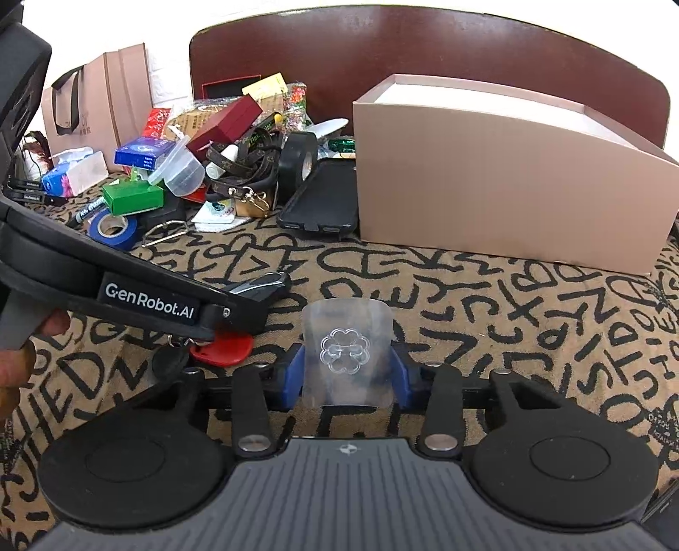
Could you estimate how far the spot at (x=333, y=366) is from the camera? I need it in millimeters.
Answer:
124
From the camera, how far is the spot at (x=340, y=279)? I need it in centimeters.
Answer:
23
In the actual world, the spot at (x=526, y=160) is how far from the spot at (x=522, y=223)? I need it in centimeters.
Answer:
5
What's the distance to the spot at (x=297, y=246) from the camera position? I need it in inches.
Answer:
10
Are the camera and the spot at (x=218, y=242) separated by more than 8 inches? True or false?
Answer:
True
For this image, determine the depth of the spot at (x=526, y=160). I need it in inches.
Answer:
7
